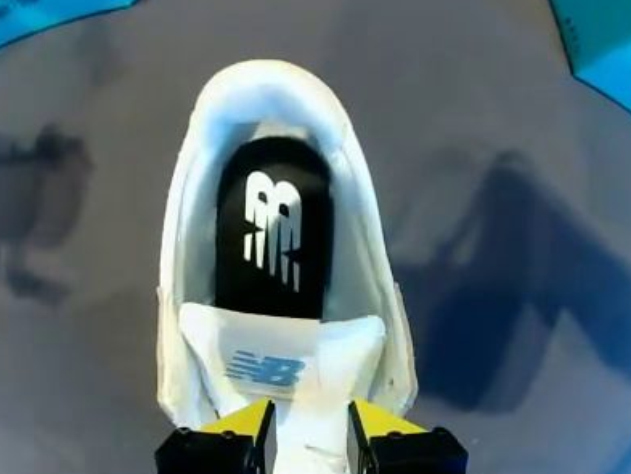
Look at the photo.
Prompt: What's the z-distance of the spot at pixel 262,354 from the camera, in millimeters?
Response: 106 millimeters

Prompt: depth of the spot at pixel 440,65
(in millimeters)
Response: 224 millimeters

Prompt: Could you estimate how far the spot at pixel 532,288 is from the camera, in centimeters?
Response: 21.8 centimeters

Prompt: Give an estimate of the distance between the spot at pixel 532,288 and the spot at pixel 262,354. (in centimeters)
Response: 21.5 centimeters

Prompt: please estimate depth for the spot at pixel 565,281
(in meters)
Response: 0.221 meters

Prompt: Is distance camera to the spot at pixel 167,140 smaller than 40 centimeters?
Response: yes

